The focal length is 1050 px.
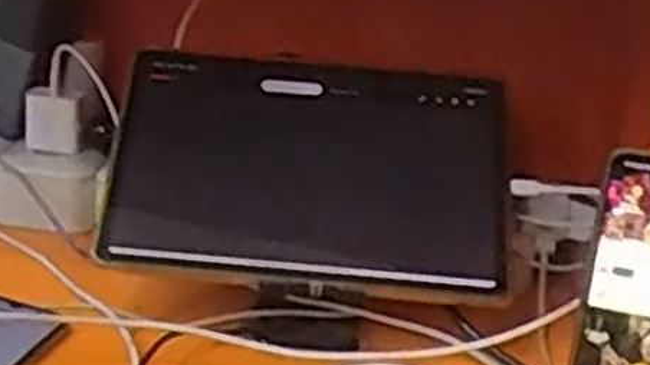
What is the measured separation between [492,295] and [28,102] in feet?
1.246

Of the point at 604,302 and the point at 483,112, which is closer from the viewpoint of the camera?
the point at 604,302

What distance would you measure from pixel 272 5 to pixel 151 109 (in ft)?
0.624

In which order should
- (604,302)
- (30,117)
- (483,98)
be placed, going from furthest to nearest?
1. (30,117)
2. (483,98)
3. (604,302)

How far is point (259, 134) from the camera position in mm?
713

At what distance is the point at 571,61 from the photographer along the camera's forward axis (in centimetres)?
100.0

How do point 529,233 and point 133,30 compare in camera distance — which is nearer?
point 529,233

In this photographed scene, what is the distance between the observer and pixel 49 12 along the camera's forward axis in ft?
2.688

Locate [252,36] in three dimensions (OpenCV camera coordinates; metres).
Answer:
(-0.060, -0.121, 0.863)

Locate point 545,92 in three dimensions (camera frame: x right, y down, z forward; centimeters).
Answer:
(21.3, -8.7, 102.4)

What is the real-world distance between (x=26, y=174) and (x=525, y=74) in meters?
0.484

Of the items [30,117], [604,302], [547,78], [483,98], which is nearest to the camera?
[604,302]

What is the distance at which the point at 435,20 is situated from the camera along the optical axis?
3.074 feet

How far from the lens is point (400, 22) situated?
0.926 m

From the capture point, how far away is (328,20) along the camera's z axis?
892 mm

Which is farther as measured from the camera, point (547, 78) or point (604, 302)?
point (547, 78)

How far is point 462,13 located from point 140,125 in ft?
1.230

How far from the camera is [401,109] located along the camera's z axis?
721mm

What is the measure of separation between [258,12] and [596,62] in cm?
35.2

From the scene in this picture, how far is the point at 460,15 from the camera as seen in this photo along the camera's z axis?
3.096 feet

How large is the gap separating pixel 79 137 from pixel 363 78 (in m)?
0.232

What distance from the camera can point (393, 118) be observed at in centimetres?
72.4

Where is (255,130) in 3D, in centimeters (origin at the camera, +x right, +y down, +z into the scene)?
(-4.8, -3.6, 71.1)
